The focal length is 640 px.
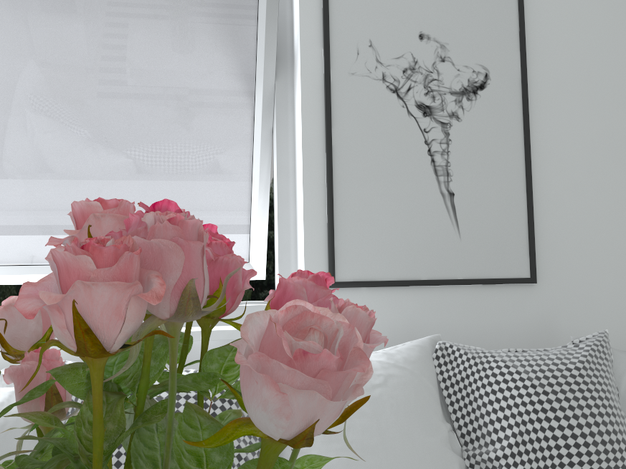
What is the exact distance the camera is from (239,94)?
87.6 inches

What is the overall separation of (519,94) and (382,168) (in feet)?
1.87

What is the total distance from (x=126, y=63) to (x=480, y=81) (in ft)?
3.92

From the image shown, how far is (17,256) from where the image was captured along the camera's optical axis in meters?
2.34

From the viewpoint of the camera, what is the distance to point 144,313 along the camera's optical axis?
1.06 feet

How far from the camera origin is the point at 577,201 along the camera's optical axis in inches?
87.5

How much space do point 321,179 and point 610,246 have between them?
106 cm

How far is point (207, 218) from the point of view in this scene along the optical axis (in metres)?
2.41

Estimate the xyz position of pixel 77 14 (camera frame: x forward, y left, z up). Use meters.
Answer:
(2.03, 0.75, 0.70)

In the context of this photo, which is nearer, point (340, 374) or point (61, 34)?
point (340, 374)

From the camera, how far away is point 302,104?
2068 millimetres

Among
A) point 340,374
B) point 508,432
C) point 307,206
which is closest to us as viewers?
point 340,374

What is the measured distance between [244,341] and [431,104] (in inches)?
77.6

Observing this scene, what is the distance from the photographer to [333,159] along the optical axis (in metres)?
2.06

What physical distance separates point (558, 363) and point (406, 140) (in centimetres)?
86

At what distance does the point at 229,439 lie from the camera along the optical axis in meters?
0.27

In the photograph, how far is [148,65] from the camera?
2.13 m

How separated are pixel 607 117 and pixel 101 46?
1766 millimetres

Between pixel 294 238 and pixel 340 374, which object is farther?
pixel 294 238

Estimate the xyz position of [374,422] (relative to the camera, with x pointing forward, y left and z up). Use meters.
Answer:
(1.50, -0.15, -0.45)

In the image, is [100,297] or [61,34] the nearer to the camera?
[100,297]

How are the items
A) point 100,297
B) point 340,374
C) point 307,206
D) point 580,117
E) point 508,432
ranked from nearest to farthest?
point 340,374 < point 100,297 < point 508,432 < point 307,206 < point 580,117

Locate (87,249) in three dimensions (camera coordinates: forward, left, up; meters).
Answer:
(0.31, 0.11, -0.01)
